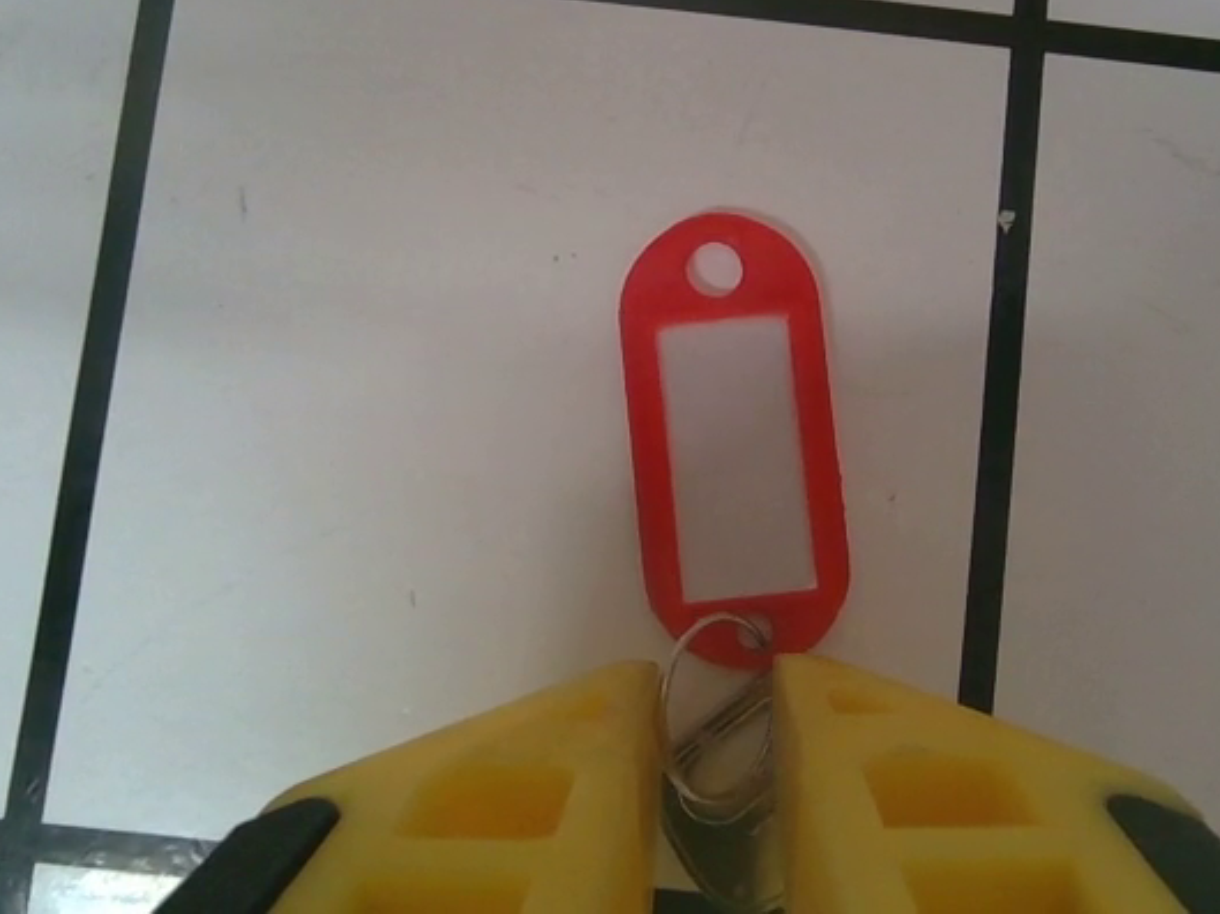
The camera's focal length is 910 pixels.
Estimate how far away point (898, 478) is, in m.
0.100
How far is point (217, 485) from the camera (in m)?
0.098
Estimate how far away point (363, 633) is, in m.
0.097
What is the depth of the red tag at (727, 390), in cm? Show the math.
Actual span ≈ 4.9 cm
Edges: (709, 213), (756, 665)
Apparent span = √((756 − 709)² + (665 − 213)²) = 454 px
Depth = focal length × actual span / apparent span = 910 × 4.9 / 454 = 9.8 cm
